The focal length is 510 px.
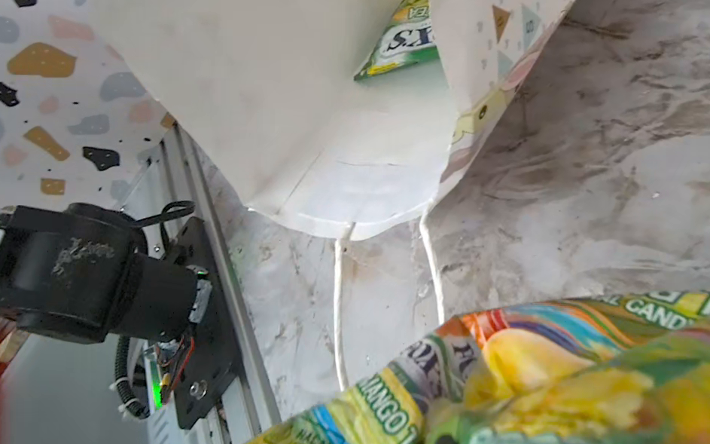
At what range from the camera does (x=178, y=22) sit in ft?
0.903

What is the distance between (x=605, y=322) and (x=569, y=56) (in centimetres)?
22.2

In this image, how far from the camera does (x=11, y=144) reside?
70.0cm

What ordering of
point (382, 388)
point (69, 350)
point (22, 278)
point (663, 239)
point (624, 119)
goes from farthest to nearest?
point (69, 350), point (22, 278), point (624, 119), point (663, 239), point (382, 388)

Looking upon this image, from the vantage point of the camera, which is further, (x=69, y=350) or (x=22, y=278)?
(x=69, y=350)

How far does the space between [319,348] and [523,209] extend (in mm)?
175

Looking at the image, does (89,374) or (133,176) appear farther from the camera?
(133,176)

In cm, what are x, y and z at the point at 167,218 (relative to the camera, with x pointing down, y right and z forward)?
(-0.6, -15.6, 48.8)

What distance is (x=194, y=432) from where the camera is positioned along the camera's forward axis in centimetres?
44.5

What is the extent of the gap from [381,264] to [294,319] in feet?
0.296

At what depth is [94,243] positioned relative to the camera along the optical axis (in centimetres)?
42.2

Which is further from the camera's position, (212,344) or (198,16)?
(212,344)

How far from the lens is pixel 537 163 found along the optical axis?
288mm

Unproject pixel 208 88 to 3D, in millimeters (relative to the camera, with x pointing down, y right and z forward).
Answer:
(-69, -76, 293)

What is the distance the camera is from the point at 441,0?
0.463 ft

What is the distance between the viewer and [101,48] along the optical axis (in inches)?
26.38

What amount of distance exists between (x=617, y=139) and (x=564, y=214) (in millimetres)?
49

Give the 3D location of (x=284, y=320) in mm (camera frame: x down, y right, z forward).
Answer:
(69, -48, 416)

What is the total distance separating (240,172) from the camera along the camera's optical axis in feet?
1.011

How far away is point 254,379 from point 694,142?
0.344 meters

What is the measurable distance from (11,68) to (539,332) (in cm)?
70.5

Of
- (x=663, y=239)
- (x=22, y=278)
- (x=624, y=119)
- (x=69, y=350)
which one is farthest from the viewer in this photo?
(x=69, y=350)

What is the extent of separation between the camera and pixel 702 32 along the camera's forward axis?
0.767 ft
